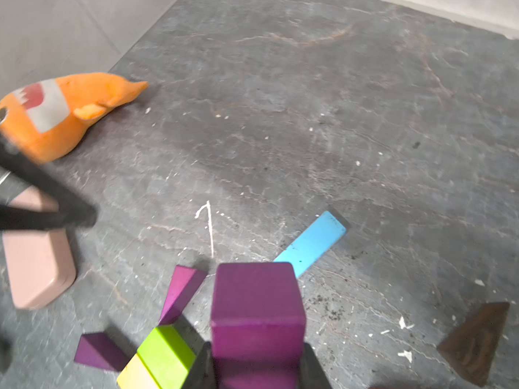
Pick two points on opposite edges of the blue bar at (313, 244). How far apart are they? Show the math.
Physical size ~ 2.9 cm
Opposite edges: (302, 233), (322, 254)
Apparent size = sqrt((322 - 302)**2 + (254 - 233)**2) = 29 px
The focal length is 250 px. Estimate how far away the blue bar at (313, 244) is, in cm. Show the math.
Depth = focal length * physical size / apparent size = 250 * 2.9 / 29 = 25.0 cm
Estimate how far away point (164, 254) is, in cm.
30.6
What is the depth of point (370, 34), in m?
0.340
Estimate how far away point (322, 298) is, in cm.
24.7
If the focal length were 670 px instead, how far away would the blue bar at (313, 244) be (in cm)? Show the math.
Depth = focal length * physical size / apparent size = 670 * 2.9 / 29 = 67.0 cm
